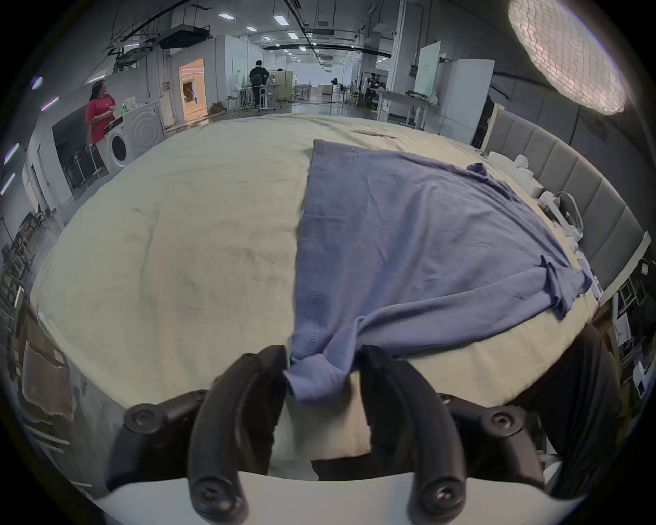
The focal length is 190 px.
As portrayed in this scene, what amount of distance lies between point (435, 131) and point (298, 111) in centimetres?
313.3

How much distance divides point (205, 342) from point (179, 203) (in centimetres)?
23.5

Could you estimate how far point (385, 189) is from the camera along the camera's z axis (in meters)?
0.276

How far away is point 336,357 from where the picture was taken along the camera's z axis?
10.7cm

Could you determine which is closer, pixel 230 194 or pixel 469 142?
pixel 230 194

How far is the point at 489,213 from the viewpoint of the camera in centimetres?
29.1

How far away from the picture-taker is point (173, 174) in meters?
0.312

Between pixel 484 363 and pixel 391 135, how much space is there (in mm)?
708

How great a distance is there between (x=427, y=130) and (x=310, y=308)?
4.702 metres

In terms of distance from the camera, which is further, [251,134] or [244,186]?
[251,134]

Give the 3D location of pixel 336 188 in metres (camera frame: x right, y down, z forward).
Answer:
(0.012, -0.106, 0.263)

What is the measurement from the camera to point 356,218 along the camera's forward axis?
0.221m

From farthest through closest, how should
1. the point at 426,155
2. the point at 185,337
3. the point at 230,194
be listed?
the point at 426,155
the point at 230,194
the point at 185,337

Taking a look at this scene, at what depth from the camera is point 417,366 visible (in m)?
0.123

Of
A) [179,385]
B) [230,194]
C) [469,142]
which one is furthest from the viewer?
[469,142]

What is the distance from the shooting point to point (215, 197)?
24.2 cm

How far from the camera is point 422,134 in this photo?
740 millimetres

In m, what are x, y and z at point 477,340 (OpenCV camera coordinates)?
(0.138, 0.072, 0.136)

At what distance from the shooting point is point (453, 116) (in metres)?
2.173

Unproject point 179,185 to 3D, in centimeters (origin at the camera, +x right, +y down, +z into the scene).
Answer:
(-27.8, -14.5, 27.3)

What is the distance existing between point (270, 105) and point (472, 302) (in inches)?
243.95

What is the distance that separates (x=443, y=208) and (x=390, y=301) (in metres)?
0.216

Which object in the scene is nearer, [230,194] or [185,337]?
[185,337]
